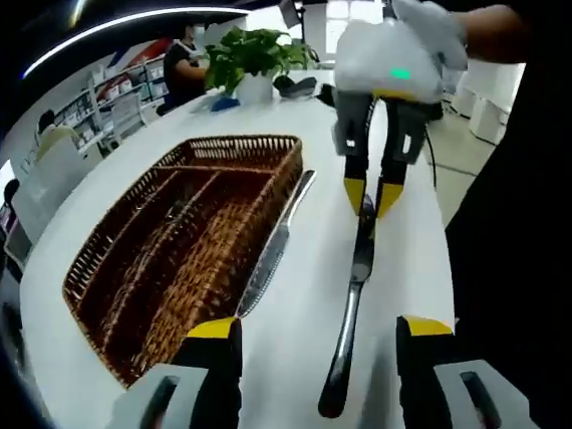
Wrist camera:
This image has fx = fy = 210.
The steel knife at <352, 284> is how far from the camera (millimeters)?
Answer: 177 mm.
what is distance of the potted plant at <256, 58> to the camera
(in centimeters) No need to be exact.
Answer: 53 cm.
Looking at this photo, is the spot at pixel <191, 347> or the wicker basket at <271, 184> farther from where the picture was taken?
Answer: The wicker basket at <271, 184>.
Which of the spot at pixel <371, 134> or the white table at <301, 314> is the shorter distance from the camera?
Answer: The white table at <301, 314>.
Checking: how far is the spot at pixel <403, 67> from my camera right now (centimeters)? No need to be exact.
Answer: 9 cm.
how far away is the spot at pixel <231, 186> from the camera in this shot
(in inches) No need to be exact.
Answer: 11 in.
